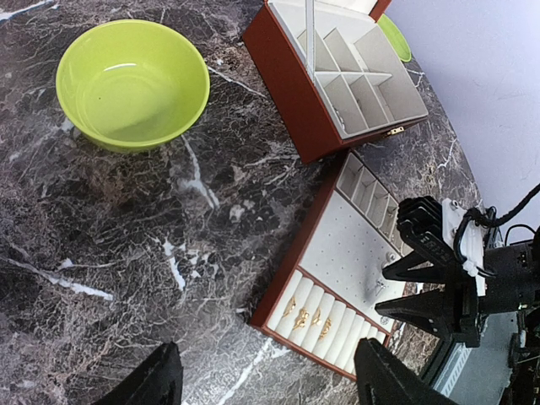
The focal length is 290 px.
<question>What lateral correction lines the TCP up with the green bowl @ (133, 79) in cm? Answer in JSON. Count right as positive.</question>
<answer>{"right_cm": -11.2}</answer>
<question>With depth held fixed, what translation aligns the gripper with the box @ (343, 92) in cm? Answer in JSON. Positive means right and up.</question>
<answer>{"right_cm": 9.2, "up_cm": 7.8}</answer>
<question>Compute the distance along the gripper's forward axis from the finger tips to the green bowl @ (133, 79). Use cm. Answer in JSON.</question>
<answer>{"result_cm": 17.3}</answer>
